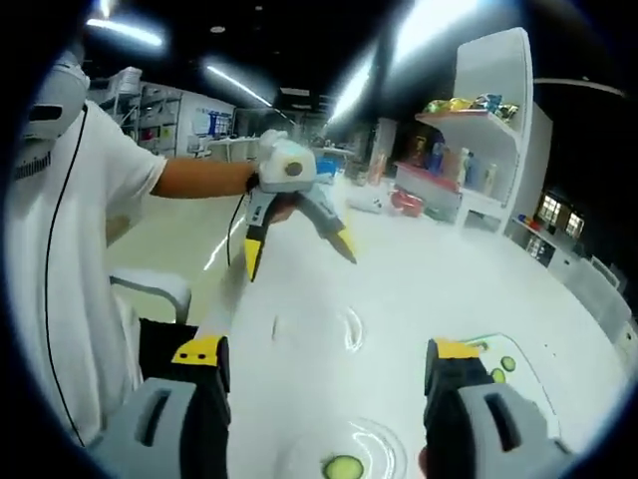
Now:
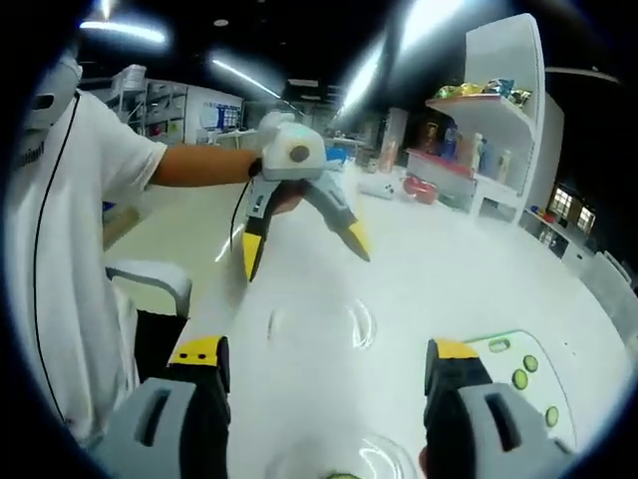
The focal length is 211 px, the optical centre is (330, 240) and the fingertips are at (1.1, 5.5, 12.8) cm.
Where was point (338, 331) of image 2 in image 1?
[331, 334]
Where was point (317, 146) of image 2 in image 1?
[309, 162]
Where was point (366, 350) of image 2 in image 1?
[357, 353]
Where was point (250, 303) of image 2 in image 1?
[248, 306]
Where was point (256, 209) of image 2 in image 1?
[255, 218]
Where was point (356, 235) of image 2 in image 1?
[345, 241]
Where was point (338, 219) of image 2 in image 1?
[327, 226]
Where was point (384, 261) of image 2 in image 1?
[373, 269]
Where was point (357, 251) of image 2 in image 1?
[345, 254]
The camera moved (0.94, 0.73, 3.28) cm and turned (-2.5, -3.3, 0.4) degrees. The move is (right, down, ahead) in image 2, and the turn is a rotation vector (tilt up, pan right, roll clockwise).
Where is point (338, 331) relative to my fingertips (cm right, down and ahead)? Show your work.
In image 1: (331, 334)
Lens distortion: small
Corrected for the turn = (331, 334) rotated by (2.5, 3.3, -0.4) degrees = (344, 323)
Disparity in y = 323 - 331 = -8 px, too small to triangulate
Estimated depth: about 20.7 cm
Right of the camera: about 0.8 cm
Down from the camera: about 9.6 cm
Offset = (right, down, depth) - fingertips = (0.8, 9.6, 20.7) - (1.1, 5.5, 12.8) = (-0.3, 4.1, 7.9) cm
Between the fingers? no
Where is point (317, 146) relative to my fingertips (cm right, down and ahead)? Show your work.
In image 1: (309, 162)
Lens distortion: too large to triangulate
Estimated depth: about 22.5 cm
Right of the camera: about -1.5 cm
Down from the camera: about -10.8 cm
Offset = (right, down, depth) - fingertips = (-1.5, -10.8, 22.5) - (1.1, 5.5, 12.8) = (-2.6, -16.3, 9.7) cm
Between the fingers? no
